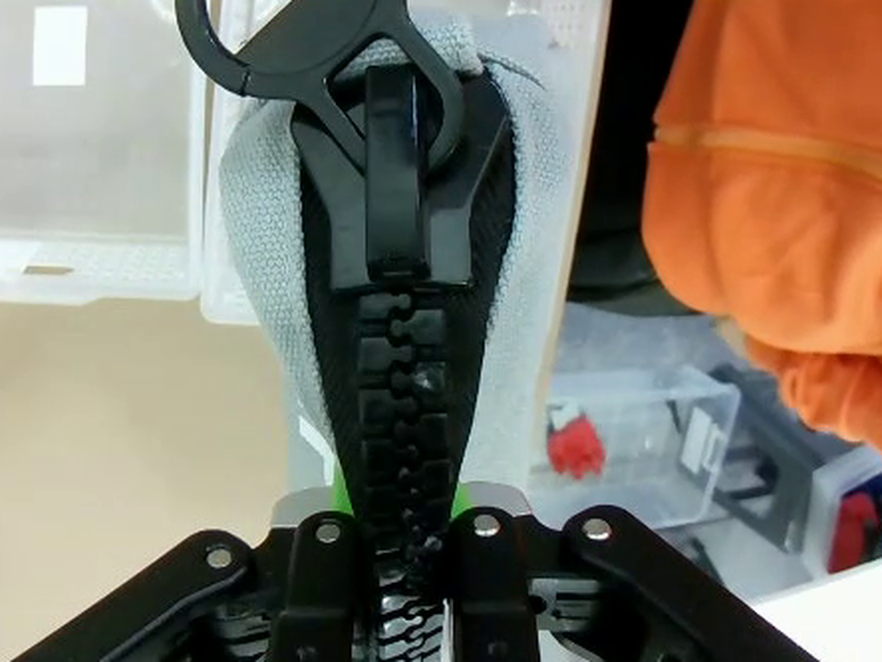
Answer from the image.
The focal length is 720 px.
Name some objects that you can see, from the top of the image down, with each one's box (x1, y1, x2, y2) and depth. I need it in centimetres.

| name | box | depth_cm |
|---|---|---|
| clear plastic bin | [528, 366, 741, 527] | 166.6 |
| red cloth | [546, 417, 606, 477] | 160.7 |
| red cloth | [828, 493, 878, 575] | 117.6 |

